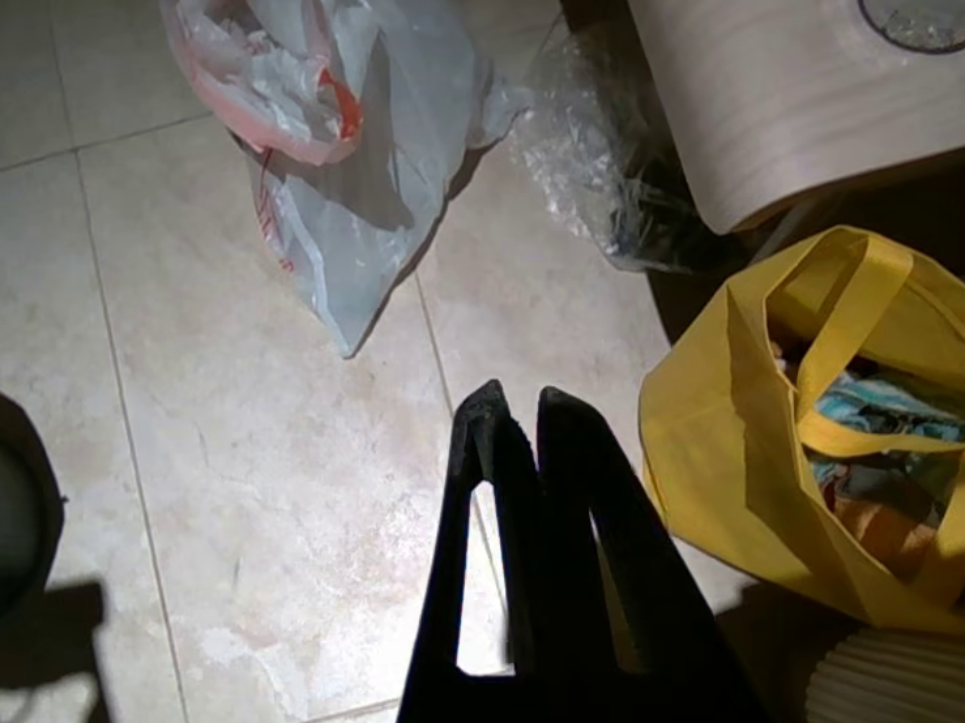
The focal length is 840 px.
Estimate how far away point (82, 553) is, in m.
0.792
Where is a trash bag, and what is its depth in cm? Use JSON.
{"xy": [333, 63], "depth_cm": 54.5}
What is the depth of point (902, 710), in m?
0.511
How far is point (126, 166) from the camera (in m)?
0.853
